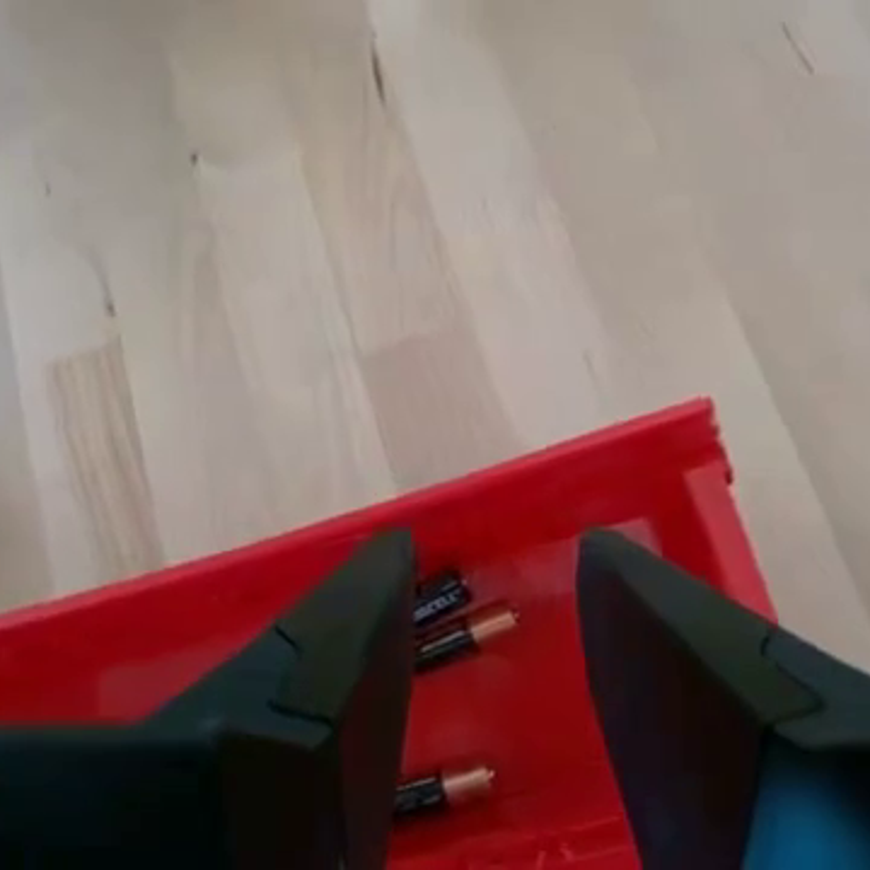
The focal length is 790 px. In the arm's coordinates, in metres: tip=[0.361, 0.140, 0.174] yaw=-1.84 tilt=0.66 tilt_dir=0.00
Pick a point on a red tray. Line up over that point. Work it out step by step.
Red tray: at (663, 494)
Spot straight below the gripper: (557, 618)
Gap right in the image ≈ 0.036 m
Gap up in the image ≈ 0.038 m
Image right, in the arm's axes = (cos(yaw), sin(yaw)) = (cos(-1.84), sin(-1.84)) = (-0.266, -0.964)
Image up, in the arm's axes = (-sin(yaw), cos(yaw)) = (0.964, -0.266)
Move = gap right × image right + gap up × image up = 0.036 × (-0.266, -0.964) + 0.038 × (0.964, -0.266) = (0.027, -0.045) m
New position = tip + move = (0.361, 0.140) + (0.027, -0.045) = (0.388, 0.095) m
Length of the move = √(0.027² + (-0.045)²) = 0.052 m
Lined up before moving (within 0.02 m)? 0.052 ≥ 0.02, so no
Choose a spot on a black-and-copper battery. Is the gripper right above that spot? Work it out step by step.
Black-and-copper battery: at (448, 789)
Spot straight below the gripper: (557, 618)
Gap right in the image ≈ -0.039 m
Gap up in the image ≈ -0.055 m
Image right, in the arm's axes = (cos(yaw), sin(yaw)) = (cos(-1.84), sin(-1.84)) = (-0.266, -0.964)
Image up, in the arm's axes = (-sin(yaw), cos(yaw)) = (0.964, -0.266)
Move = gap right × image right + gap up × image up = -0.039 × (-0.266, -0.964) + (-0.055) × (0.964, -0.266) = (-0.043, 0.052) m
New position = tip + move = (0.361, 0.140) + (-0.043, 0.052) = (0.318, 0.192) m
Length of the move = √((-0.043)² + 0.052²) = 0.067 m
Lined up (within 0.02 m)? 0.067 ≥ 0.02, so no
